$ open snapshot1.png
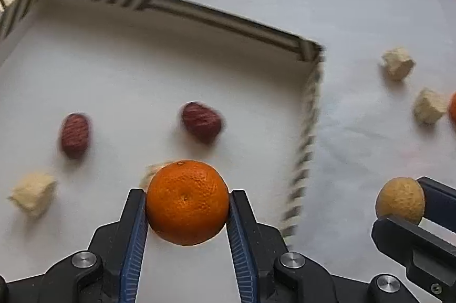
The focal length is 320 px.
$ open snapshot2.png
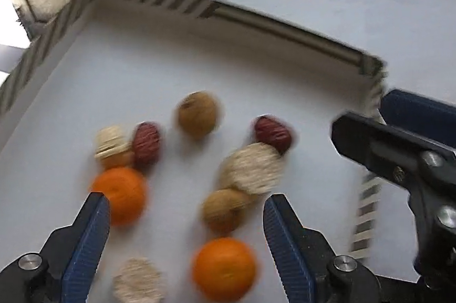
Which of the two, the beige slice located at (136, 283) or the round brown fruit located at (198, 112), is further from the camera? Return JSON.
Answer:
{"answer": "round brown fruit"}
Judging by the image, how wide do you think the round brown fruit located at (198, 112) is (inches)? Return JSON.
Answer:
{"answer_in": 1.1}
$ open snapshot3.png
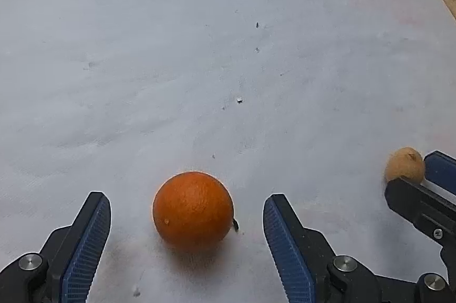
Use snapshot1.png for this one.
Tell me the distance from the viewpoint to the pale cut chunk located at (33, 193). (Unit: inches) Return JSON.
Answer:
{"answer_in": 6.0}
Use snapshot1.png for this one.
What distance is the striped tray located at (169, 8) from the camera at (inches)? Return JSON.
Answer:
{"answer_in": 8.5}
